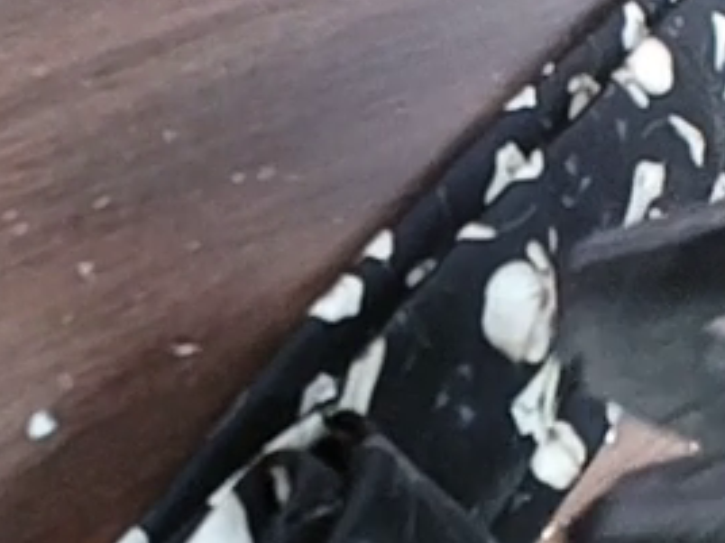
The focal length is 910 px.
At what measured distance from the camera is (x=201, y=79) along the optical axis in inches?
5.02

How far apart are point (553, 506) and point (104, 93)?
0.09m

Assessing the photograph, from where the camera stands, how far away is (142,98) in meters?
0.12

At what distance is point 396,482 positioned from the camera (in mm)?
90

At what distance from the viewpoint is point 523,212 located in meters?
0.15

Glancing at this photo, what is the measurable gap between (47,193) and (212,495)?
0.143 feet

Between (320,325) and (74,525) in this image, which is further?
(320,325)

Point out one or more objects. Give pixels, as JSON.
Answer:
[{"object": "black tie", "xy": [507, 312]}]

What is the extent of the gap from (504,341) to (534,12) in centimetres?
7.2

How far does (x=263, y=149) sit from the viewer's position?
131mm

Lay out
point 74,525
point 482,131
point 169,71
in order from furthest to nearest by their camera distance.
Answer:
point 482,131 > point 169,71 > point 74,525

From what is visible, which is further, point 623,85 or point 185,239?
point 623,85

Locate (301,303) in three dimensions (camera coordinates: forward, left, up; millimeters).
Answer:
(130, 9, -5)

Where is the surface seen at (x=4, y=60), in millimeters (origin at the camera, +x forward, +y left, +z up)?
(111, 46, 28)

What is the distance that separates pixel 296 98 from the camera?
136mm

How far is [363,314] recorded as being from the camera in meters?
0.13

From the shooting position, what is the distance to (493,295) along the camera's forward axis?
140 mm

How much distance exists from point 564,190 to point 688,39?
6.6cm
